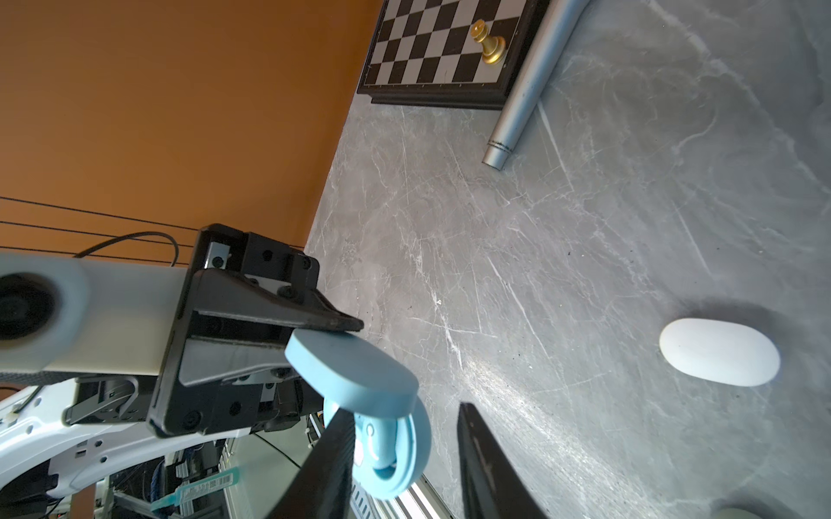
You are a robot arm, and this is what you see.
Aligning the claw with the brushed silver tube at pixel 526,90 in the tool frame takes 140 millimetres right and 91 millimetres up.
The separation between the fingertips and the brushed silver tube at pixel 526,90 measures 348 millimetres.
